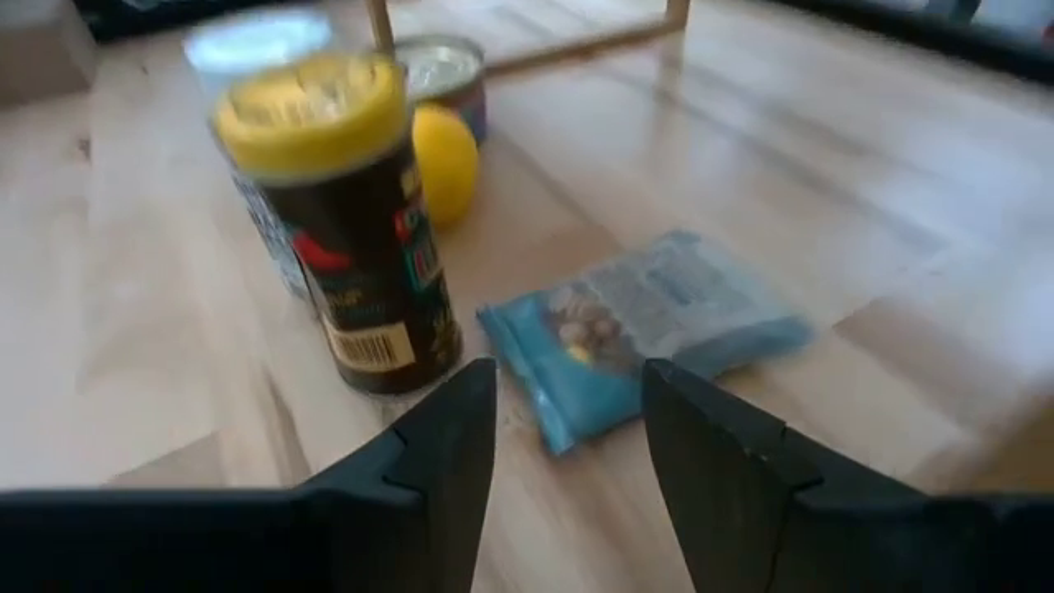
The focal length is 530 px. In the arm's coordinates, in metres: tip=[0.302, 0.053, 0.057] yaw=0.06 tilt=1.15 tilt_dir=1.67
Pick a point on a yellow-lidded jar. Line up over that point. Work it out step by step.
Yellow-lidded jar: pixel (313, 121)
Spot straight below the gripper: (581, 527)
Error right in the picture ≈ -0.058 m
Error up in the picture ≈ 0.055 m
Picture right, in the arm's axes = (cos(yaw), sin(yaw)) = (cos(0.06), sin(0.06)) = (0.998, 0.060)
Picture up, in the arm's axes = (-sin(yaw), cos(yaw)) = (-0.060, 0.998)
Move = error right * picture right + error up * picture up = -0.058 * (0.998, 0.060) + 0.055 * (-0.060, 0.998) = (-0.061, 0.051) m
Goal = tip + move = (0.302, 0.053) + (-0.061, 0.051) = (0.241, 0.104) m
Distance to move = sqrt((-0.061)^2 + 0.051^2) = 0.080 m
Already lined up (within 0.02 m)? 0.080 >= 0.02, so no
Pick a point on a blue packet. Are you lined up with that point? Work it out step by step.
Blue packet: pixel (667, 303)
Spot straight below the gripper: (581, 527)
Error right in the picture ≈ 0.035 m
Error up in the picture ≈ 0.068 m
Picture right, in the arm's axes = (cos(yaw), sin(yaw)) = (cos(0.06), sin(0.06)) = (0.998, 0.060)
Picture up, in the arm's axes = (-sin(yaw), cos(yaw)) = (-0.060, 0.998)
Move = error right * picture right + error up * picture up = 0.035 * (0.998, 0.060) + 0.068 * (-0.060, 0.998) = (0.031, 0.070) m
Goal = tip + move = (0.302, 0.053) + (0.031, 0.070) = (0.333, 0.123) m
Distance to move = sqrt(0.031^2 + 0.070^2) = 0.077 m
Lined up (within 0.02 m)? 0.077 >= 0.02, so no
